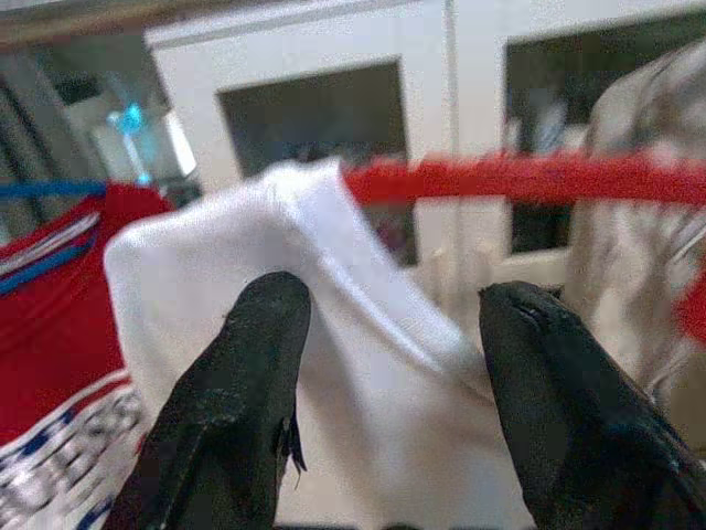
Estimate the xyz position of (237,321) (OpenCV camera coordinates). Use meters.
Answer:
(-0.024, 0.012, 0.092)

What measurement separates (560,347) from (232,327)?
0.060 metres

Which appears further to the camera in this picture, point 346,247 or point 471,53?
point 471,53

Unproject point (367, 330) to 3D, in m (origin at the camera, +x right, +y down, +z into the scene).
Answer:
(0.003, 0.014, 0.095)

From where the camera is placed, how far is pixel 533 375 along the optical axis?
71mm

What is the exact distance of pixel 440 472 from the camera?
11.1cm

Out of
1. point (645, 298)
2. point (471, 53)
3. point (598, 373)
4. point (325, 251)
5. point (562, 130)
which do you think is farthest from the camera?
point (562, 130)

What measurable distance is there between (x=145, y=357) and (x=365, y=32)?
0.494 metres

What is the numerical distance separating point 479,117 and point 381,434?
541 mm

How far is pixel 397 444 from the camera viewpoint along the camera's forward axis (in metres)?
0.110

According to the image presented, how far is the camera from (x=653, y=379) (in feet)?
1.020

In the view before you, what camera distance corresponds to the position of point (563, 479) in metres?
0.064

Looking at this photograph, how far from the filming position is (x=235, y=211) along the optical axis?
0.092m

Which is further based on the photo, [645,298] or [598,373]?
[645,298]

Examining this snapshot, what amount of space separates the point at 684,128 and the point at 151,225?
0.324m

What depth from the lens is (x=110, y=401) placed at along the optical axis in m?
0.346

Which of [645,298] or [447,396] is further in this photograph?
[645,298]

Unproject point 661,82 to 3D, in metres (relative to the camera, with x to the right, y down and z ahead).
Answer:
(0.213, -0.128, 0.310)

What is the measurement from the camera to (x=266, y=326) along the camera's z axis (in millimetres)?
90

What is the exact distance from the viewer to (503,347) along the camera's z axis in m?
0.086

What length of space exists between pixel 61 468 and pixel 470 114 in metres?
0.552

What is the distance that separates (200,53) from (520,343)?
0.574 meters

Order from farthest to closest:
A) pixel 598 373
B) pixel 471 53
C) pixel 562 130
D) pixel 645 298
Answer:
pixel 562 130 > pixel 471 53 > pixel 645 298 > pixel 598 373
